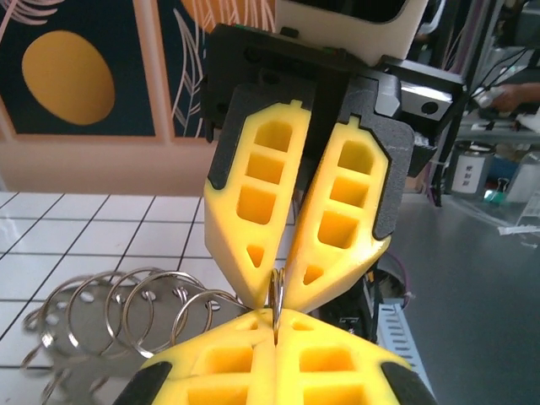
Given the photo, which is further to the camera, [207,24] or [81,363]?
[207,24]

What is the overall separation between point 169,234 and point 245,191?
0.55m

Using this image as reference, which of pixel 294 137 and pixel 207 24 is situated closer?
pixel 294 137

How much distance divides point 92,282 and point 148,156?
33.7 centimetres

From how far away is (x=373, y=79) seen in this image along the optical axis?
0.12m

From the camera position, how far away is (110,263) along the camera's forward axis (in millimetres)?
549

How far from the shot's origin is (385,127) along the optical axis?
109 mm

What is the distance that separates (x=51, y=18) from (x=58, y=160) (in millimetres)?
295

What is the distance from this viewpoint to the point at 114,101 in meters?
0.69

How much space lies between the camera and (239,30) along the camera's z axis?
118mm

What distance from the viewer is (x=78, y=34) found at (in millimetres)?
619

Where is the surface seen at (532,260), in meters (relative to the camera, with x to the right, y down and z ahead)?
(0.462, 0.098, 0.577)

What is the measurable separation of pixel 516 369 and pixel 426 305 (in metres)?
0.12

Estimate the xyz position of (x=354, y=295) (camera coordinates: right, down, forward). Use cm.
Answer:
(12.3, 13.0, 47.4)

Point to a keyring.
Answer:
[126, 311]

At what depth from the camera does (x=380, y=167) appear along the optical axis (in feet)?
0.34

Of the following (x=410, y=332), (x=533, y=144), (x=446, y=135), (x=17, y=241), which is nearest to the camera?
(x=410, y=332)

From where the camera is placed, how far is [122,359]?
1.330 feet
